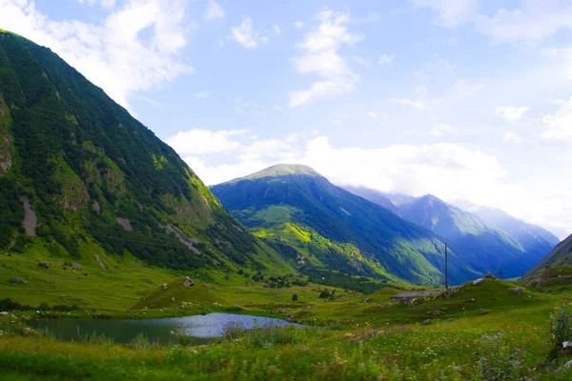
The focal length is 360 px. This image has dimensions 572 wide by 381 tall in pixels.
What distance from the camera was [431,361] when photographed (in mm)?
19141

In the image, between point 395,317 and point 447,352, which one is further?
point 395,317

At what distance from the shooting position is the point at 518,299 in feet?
204

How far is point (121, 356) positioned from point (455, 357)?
730 inches

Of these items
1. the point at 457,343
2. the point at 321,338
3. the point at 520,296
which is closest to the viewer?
the point at 457,343

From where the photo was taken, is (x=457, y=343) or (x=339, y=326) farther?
(x=339, y=326)

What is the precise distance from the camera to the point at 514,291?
64938 mm

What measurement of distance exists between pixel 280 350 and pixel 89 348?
39.0 feet

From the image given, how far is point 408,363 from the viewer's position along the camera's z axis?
732 inches

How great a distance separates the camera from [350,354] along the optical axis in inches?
778

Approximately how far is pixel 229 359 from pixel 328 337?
1548 cm

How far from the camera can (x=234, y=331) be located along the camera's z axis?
36.3m

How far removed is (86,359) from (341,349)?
13845 mm

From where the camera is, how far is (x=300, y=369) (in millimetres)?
15742

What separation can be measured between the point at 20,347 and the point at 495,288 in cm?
7217

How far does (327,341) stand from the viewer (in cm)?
2722

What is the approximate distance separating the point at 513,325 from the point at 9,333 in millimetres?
46917

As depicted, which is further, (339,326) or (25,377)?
(339,326)

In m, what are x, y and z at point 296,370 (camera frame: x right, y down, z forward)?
(0.43, 7.75, 15.64)

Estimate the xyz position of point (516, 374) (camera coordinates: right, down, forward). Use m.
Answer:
(8.93, 7.15, 14.05)

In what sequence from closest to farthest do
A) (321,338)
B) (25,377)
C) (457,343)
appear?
1. (25,377)
2. (457,343)
3. (321,338)

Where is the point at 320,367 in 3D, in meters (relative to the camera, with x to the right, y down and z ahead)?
(1.47, 7.46, 15.30)

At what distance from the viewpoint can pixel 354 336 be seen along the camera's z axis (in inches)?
1229
